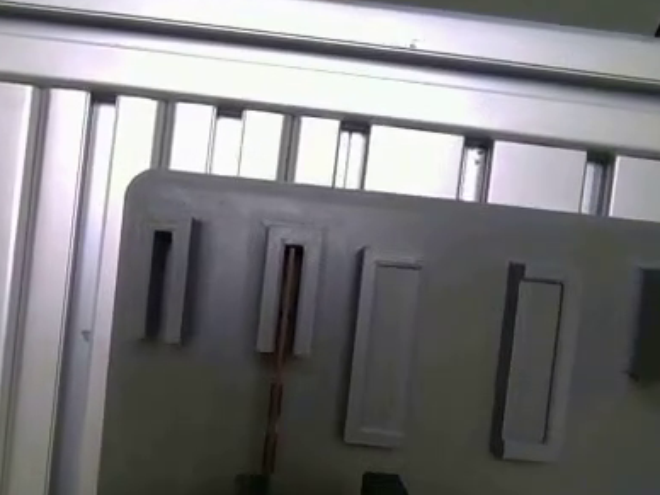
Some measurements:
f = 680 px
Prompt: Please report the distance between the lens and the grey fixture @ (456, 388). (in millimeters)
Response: 207 millimeters

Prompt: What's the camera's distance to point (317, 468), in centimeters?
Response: 20.1 centimeters

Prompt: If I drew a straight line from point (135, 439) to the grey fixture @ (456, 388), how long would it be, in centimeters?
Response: 9.9 centimeters

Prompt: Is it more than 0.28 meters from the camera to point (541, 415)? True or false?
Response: false

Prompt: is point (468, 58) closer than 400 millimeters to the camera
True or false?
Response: true

